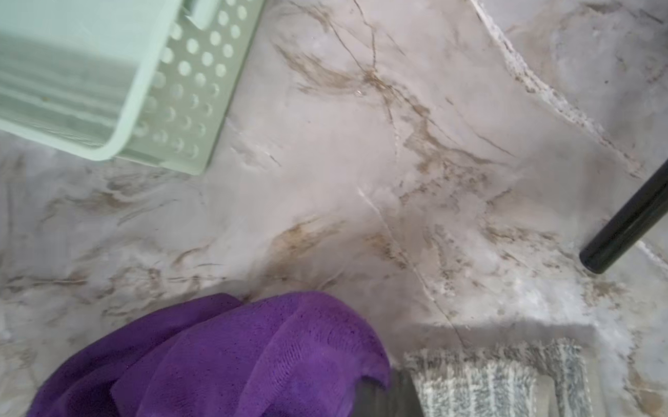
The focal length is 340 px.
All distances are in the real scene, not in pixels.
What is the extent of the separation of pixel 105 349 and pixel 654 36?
42.7cm

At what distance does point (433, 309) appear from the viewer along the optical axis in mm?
217

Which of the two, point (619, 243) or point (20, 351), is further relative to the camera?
point (20, 351)

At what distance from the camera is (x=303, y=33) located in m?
0.275

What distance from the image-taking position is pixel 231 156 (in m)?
0.280

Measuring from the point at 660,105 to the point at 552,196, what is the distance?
8.6cm

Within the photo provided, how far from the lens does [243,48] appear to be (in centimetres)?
27.9

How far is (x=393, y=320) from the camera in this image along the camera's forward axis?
0.224 m

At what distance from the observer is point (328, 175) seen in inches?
9.92

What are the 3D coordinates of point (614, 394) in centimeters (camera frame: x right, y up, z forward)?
(16.1, -10.0, 17.9)

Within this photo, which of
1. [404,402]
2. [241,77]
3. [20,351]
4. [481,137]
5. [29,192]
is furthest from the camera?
[29,192]

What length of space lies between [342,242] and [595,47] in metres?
0.211

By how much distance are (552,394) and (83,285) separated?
34.0 cm

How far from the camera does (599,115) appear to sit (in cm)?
19.6

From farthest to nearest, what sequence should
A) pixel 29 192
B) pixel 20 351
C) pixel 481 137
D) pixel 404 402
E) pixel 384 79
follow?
pixel 29 192, pixel 20 351, pixel 384 79, pixel 481 137, pixel 404 402

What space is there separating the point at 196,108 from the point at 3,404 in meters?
0.265

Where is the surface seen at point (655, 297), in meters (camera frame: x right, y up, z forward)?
(0.188, -0.049, 0.175)

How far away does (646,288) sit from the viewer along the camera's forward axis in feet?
0.582

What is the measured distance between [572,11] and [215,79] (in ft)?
0.838

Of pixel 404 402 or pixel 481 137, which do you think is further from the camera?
pixel 481 137

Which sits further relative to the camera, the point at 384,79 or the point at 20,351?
the point at 20,351

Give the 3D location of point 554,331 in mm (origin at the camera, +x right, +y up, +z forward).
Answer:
(134, -70, 192)

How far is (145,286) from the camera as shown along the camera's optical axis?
28.9 cm
